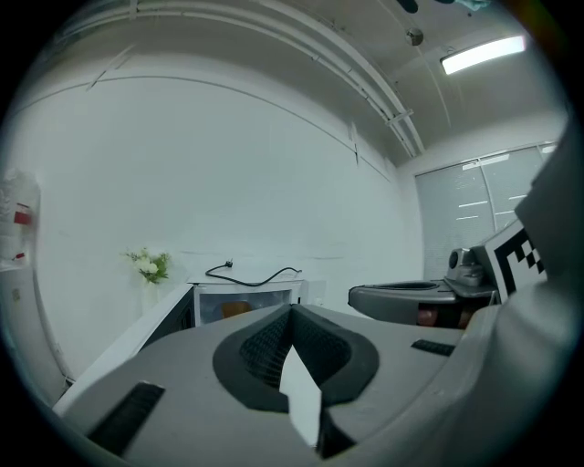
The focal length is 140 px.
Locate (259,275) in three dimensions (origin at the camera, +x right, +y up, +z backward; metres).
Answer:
(-0.181, -0.237, -0.722)

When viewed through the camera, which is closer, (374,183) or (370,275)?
(370,275)

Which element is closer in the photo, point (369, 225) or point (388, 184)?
point (369, 225)

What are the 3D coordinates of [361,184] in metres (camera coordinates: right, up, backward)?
(0.745, 0.521, -1.355)

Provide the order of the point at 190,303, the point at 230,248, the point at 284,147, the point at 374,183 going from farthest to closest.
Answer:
1. the point at 374,183
2. the point at 284,147
3. the point at 230,248
4. the point at 190,303

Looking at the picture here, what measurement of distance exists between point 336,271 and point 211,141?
1220mm

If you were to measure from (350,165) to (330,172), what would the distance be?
383mm

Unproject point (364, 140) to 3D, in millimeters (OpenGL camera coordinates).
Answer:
(1011, 1313, -1599)

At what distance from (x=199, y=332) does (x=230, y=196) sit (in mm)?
730

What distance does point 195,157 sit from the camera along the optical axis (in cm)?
59.8

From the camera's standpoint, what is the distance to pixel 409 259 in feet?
6.18

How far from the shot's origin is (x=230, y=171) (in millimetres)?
692

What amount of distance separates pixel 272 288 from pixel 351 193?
1.16 metres

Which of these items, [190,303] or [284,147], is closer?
[190,303]

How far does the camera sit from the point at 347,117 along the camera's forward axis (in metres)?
1.47

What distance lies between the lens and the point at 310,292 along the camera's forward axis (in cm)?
46.3

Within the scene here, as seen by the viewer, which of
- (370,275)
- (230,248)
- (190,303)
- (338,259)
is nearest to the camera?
(190,303)

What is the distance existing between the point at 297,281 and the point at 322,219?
2.051ft

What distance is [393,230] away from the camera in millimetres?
1692

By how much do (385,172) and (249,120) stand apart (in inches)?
79.79

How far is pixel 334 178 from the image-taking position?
3.687 ft

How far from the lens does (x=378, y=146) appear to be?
6.041 feet

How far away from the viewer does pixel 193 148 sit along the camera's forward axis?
592 mm
